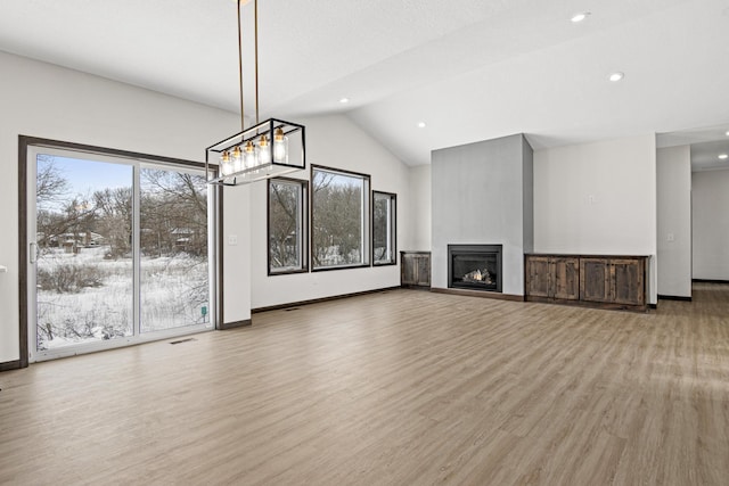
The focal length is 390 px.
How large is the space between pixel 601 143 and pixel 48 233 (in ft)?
27.4

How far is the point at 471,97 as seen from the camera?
21.3 feet

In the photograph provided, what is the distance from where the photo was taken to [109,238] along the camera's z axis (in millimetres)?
4344

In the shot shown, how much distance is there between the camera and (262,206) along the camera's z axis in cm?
627

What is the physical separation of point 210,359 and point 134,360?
75cm

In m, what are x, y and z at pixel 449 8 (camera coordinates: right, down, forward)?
(0.69, -1.91, 3.18)

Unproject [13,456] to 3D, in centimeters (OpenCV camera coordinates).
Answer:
(-191, 117, 213)

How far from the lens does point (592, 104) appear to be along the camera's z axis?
6.11 m

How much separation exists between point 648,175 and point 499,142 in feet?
8.27

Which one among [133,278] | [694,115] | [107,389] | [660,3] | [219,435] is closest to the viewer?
[219,435]

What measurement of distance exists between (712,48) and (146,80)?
6.58m

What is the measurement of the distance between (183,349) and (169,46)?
3.04m

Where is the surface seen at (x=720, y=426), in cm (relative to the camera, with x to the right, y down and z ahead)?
(218, 113, 240)

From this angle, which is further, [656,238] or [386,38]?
[656,238]

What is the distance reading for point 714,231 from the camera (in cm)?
980

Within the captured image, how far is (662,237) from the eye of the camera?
7.65 metres

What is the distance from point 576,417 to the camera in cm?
255

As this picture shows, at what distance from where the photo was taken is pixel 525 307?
6.56 m

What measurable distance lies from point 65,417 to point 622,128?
8.11m

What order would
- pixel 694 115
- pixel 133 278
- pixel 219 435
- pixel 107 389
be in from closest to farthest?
pixel 219 435 → pixel 107 389 → pixel 133 278 → pixel 694 115

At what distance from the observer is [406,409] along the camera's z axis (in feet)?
8.80

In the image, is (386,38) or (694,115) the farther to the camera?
(694,115)
